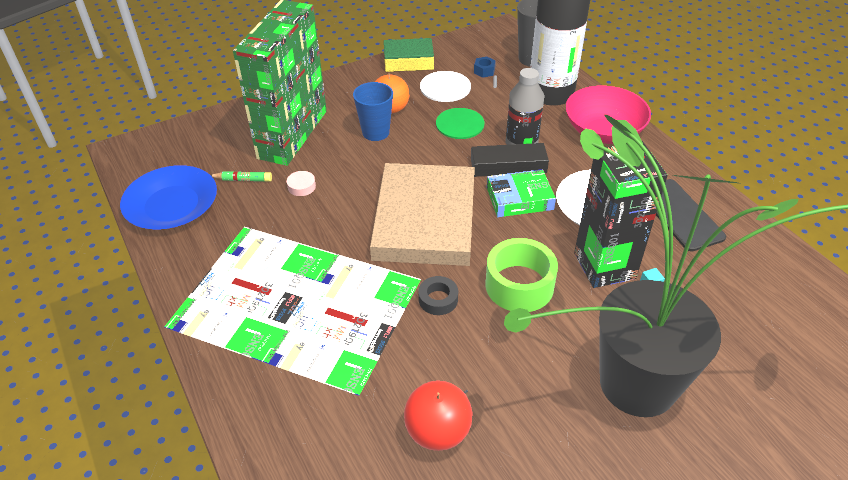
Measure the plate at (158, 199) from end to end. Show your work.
Real size ~ 14.9 cm
Opposite edges: (121, 210), (215, 183)
Size in pixels = sqrt((215 - 121)**2 + (210 - 183)**2) = 98 px
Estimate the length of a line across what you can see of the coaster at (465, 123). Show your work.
Real size ~ 8.4 cm
Opposite edges: (436, 123), (483, 123)
Size in pixels = 483 - 436 = 47 px
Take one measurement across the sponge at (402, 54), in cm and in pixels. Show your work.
Real size ~ 9.5 cm
Opposite edges: (384, 56), (433, 53)
Size in pixels = sqrt((433 - 384)**2 + (56 - 53)**2) = 49 px
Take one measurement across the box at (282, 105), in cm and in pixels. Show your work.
Real size ~ 24.3 cm
Opposite edges: (271, 11), (290, 161)
Size in pixels = sqrt((290 - 271)**2 + (161 - 11)**2) = 151 px
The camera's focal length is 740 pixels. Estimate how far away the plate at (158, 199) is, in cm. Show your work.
Distance from the camera = focal length * real size / size in pixels = 740 * 14.9 / 98 = 112.5 cm
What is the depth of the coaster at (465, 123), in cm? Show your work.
Distance from the camera = focal length * real size / size in pixels = 740 * 8.4 / 47 = 132.3 cm
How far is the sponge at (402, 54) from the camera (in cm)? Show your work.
Distance from the camera = focal length * real size / size in pixels = 740 * 9.5 / 49 = 143.5 cm
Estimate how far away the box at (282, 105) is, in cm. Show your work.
Distance from the camera = focal length * real size / size in pixels = 740 * 24.3 / 151 = 119.1 cm
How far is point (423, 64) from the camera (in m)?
1.435
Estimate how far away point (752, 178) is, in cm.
230.4
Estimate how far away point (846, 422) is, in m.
0.904
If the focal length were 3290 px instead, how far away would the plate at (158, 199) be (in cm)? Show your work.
Distance from the camera = focal length * real size / size in pixels = 3290 * 14.9 / 98 = 500.2 cm
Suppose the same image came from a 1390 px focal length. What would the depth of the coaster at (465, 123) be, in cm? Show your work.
Distance from the camera = focal length * real size / size in pixels = 1390 * 8.4 / 47 = 248.4 cm
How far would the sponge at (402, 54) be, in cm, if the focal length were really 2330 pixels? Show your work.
Distance from the camera = focal length * real size / size in pixels = 2330 * 9.5 / 49 = 451.7 cm
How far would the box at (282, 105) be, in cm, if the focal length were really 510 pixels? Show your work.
Distance from the camera = focal length * real size / size in pixels = 510 * 24.3 / 151 = 82.1 cm
